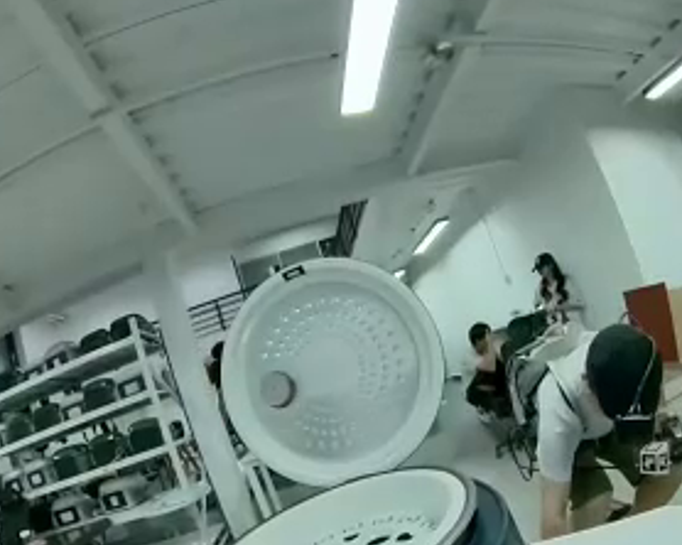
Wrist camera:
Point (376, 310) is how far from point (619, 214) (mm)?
3118 millimeters

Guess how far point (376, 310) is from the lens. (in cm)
42 centimeters

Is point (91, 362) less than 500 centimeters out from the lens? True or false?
True

